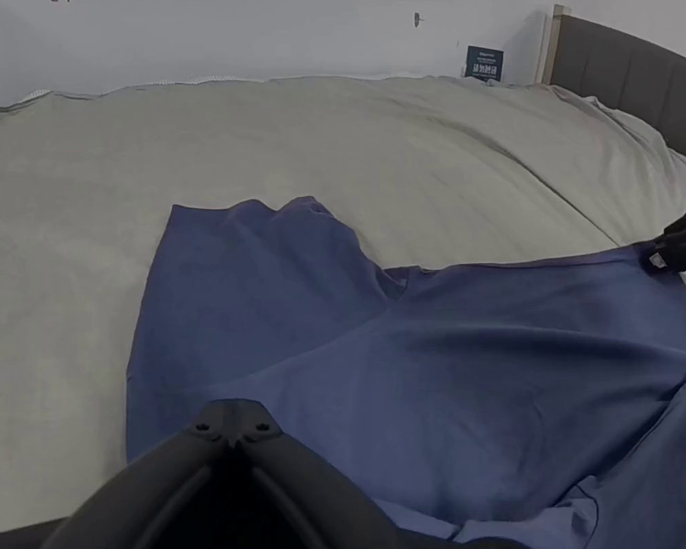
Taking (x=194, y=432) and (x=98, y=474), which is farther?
(x=98, y=474)

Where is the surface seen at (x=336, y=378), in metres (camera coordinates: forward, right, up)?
(0.233, -0.002, -0.063)

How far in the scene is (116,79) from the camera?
0.764m

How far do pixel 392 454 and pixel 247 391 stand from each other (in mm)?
89

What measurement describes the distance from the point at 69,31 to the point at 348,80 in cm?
70.7

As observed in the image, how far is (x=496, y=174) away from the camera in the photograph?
1.735 feet

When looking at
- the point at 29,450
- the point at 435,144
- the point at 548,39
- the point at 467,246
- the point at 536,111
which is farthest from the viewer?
the point at 548,39

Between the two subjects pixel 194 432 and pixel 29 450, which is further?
pixel 29 450

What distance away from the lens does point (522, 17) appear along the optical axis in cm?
111.7

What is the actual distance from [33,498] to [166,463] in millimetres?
165

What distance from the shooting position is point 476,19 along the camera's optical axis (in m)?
1.065

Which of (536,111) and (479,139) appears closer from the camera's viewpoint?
(479,139)

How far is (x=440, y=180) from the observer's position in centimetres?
48.6

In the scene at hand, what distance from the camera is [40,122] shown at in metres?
0.508

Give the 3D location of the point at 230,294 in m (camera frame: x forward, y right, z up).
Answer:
(0.267, -0.079, -0.014)

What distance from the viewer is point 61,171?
1.257 feet

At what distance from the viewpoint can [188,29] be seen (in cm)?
76.9

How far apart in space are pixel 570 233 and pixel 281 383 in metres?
0.402

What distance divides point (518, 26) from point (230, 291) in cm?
143.5

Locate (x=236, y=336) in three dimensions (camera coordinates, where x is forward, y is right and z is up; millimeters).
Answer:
(242, -67, -41)

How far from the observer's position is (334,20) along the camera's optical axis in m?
0.905

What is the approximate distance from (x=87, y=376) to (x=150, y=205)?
206 millimetres

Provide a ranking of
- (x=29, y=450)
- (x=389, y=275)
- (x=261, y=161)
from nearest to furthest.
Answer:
(x=29, y=450) < (x=389, y=275) < (x=261, y=161)
